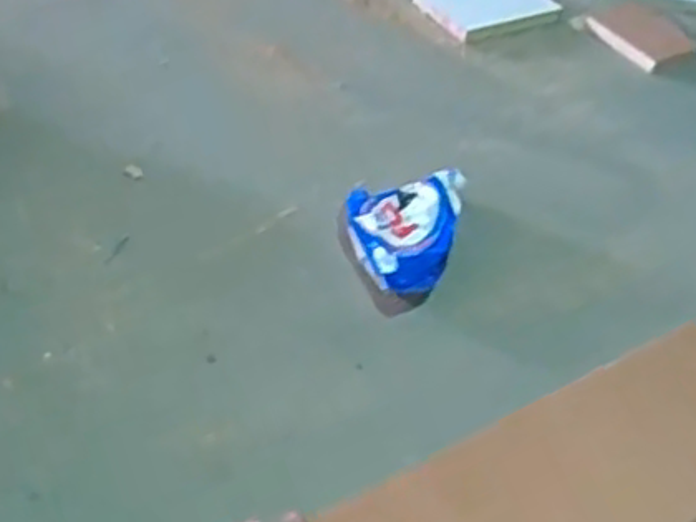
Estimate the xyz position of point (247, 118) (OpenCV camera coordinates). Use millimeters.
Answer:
(-95, -135, 998)

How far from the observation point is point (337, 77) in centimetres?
108.5

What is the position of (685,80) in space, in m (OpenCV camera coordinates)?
(0.364, -0.196, 1.179)

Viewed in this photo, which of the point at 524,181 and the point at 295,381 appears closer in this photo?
the point at 295,381

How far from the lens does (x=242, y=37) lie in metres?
1.116

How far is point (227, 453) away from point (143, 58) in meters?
0.487

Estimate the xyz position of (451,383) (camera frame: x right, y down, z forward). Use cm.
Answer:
(7.6, 9.0, 79.6)

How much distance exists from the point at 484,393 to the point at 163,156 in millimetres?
369

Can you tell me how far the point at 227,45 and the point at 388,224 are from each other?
0.335m

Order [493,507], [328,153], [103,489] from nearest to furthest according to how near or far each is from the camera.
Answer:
1. [493,507]
2. [103,489]
3. [328,153]

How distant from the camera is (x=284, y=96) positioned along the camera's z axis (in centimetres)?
103.7

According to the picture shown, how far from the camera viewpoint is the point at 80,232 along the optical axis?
0.870 metres

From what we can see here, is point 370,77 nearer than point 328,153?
No

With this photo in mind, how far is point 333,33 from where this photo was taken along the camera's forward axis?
1.164 metres

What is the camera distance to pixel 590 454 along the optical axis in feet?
1.970

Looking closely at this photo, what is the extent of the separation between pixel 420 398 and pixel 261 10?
1.836 ft

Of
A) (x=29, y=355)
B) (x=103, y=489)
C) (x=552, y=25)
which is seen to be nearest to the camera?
(x=103, y=489)

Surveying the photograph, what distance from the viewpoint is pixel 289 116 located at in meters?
1.012

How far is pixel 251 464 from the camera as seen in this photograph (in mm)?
720

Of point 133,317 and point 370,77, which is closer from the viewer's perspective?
point 133,317

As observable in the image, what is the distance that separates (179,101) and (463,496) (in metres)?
0.567

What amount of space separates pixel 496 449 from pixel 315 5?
0.745 metres

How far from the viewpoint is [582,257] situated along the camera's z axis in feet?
3.032
